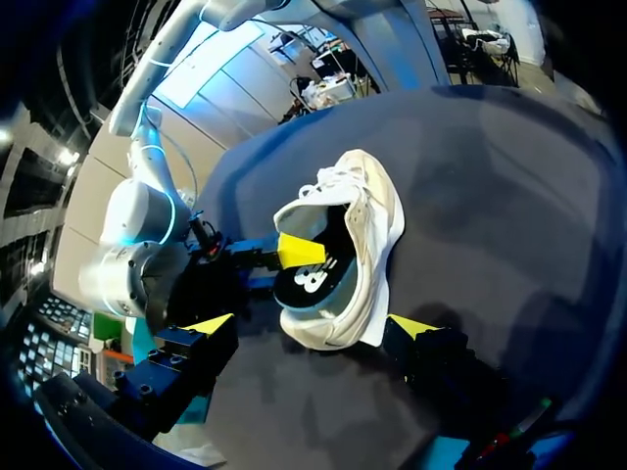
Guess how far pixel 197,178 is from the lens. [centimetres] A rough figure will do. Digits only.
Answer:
186
